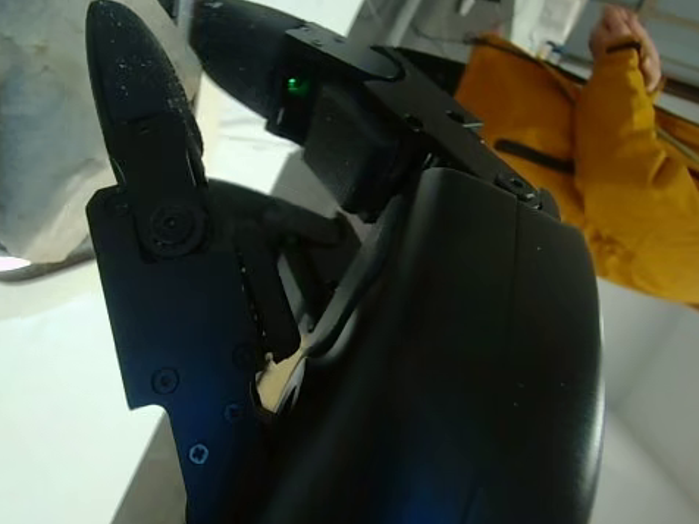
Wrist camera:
Input: Can you tell how far the spot at pixel <310, 2> is from the camera (cm)?
Output: 47.0 centimetres
Input: From the camera's point of view, which is nearer: the spot at pixel <38, 366> or the spot at pixel <564, 33>?
Output: the spot at pixel <38, 366>
Input: What's the 3D distance the spot at pixel <154, 420> to the spot at pixel <310, 2> (cm)?
Output: 59.5 centimetres
Input: What's the distance to the spot at pixel <154, 420> from the camera position (cm)?
Output: 62.8 centimetres
Input: Is the camera closer to the spot at pixel <545, 12> than to the spot at pixel <93, 342>?
Output: no
